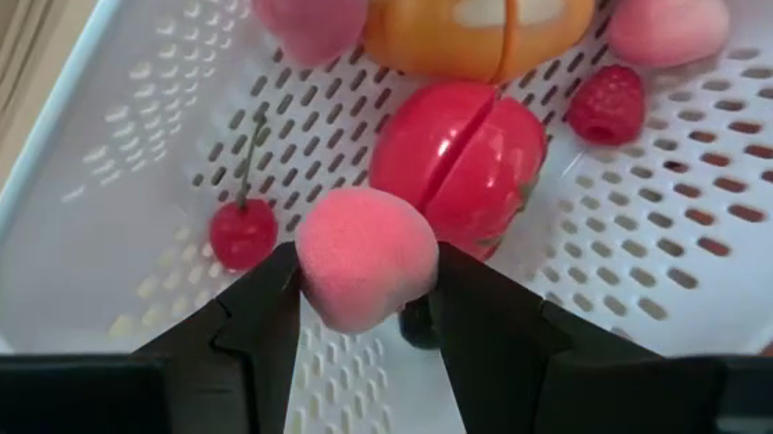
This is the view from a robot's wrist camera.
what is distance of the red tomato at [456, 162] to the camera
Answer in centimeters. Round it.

Approx. 12 cm

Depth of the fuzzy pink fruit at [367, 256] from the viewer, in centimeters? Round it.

Approx. 9 cm

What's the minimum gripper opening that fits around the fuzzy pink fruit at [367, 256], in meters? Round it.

Approx. 0.03 m

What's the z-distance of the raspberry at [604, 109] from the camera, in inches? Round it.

Approx. 6 in

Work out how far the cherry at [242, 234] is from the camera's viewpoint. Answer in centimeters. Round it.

Approx. 16 cm

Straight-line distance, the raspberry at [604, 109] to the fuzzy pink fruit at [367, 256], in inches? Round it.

Approx. 4 in

